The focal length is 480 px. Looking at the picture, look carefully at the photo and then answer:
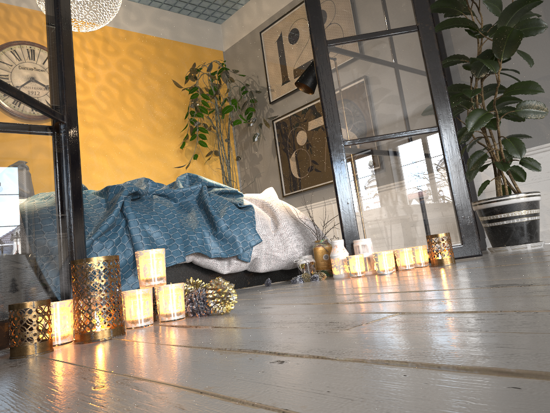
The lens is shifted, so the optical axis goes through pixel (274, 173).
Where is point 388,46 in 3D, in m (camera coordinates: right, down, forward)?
(0.60, -0.67, 2.50)

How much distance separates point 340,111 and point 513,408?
86.5 inches

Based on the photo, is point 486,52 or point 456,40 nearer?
point 486,52

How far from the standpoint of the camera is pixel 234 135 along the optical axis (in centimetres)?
546

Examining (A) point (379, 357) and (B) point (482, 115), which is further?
(B) point (482, 115)

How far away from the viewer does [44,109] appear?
1.41 metres

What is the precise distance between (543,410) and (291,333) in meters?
0.51

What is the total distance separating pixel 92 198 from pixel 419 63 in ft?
5.73

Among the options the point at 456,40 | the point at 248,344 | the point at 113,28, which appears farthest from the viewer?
the point at 113,28

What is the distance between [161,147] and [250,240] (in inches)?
107

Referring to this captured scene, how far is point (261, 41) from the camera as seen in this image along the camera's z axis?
5058 millimetres

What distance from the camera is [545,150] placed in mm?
2931

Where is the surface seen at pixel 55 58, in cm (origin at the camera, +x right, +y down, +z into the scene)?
(-71, -37, 154)

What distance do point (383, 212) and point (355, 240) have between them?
0.82 feet

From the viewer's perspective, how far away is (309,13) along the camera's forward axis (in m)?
2.56

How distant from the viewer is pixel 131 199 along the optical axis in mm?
2284

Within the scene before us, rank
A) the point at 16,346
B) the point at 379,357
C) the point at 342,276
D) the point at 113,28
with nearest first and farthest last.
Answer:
the point at 379,357
the point at 16,346
the point at 342,276
the point at 113,28

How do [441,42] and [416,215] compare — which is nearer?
[416,215]

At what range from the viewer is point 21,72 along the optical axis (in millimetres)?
1326

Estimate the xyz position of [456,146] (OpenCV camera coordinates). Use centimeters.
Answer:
(90, -14, 236)

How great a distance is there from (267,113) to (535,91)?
119 inches

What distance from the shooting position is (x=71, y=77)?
1.61 m

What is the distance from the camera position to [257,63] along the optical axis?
5163 mm
